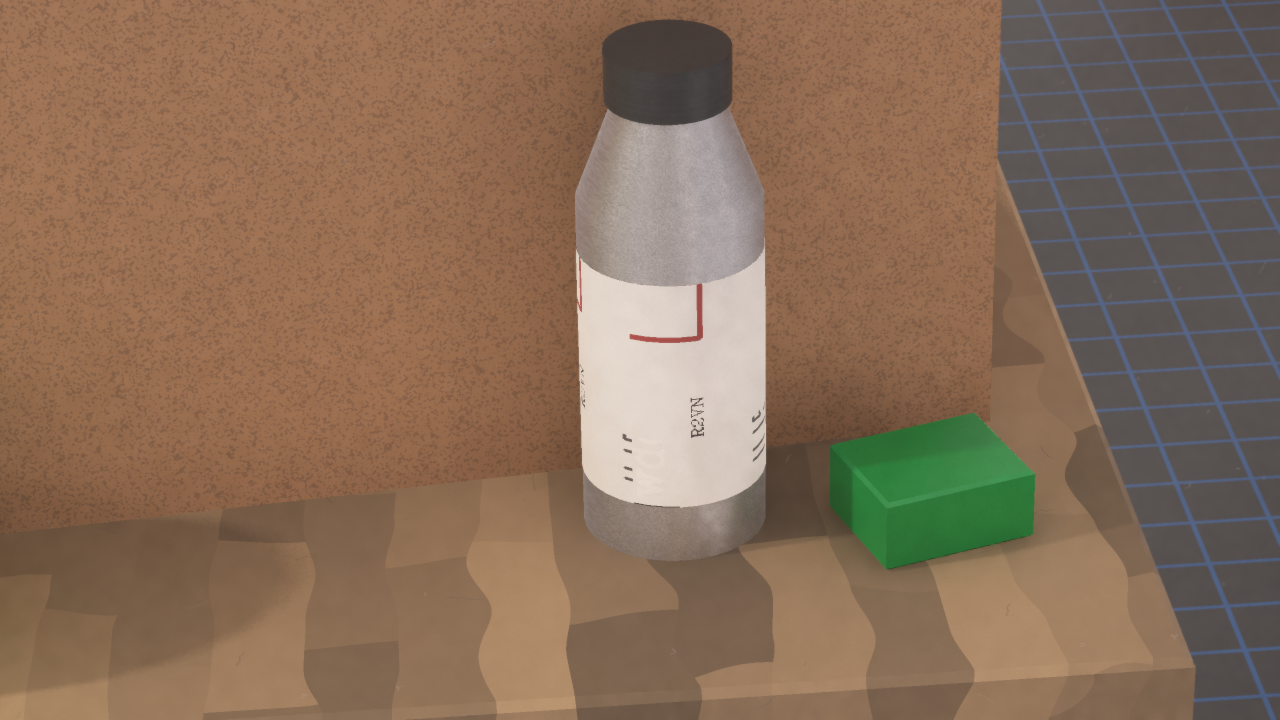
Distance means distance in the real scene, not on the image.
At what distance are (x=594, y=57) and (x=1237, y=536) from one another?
73.82 inches

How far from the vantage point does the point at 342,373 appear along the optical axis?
0.96 m

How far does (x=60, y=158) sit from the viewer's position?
918 mm

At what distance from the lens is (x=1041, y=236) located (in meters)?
3.15

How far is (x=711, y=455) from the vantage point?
0.93 m

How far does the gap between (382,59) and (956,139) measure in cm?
14.4

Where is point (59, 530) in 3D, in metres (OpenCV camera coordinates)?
(-0.142, 0.042, 0.963)

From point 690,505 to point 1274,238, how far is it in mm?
2263

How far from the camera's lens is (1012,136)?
3.32 m

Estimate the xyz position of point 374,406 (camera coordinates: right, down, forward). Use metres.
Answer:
(-0.065, 0.011, 0.965)

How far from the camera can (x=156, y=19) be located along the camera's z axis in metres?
0.91

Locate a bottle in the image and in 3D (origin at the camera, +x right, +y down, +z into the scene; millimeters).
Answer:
(671, 302), at (7, -13, 912)

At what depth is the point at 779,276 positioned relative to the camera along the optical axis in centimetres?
97.0

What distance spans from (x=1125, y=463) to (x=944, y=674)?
1.96 meters

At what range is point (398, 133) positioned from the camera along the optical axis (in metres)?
0.93
